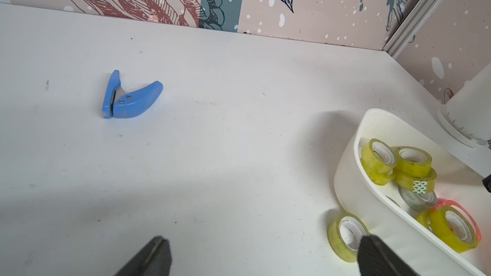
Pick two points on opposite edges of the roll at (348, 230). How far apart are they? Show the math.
Actual size ≈ 4.5 cm
Opposite edges: (337, 255), (355, 216)
Size in the image = √((355 - 337)² + (255 - 216)²) = 43 px
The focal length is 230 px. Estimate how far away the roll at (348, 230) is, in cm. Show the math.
Distance = focal length × actual size / size in the image = 230 × 4.5 / 43 = 24.1 cm
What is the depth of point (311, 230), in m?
0.249
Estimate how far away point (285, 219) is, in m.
0.247
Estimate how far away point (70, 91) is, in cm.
25.6
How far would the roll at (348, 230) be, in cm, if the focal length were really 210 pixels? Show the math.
Distance = focal length × actual size / size in the image = 210 × 4.5 / 43 = 22.0 cm
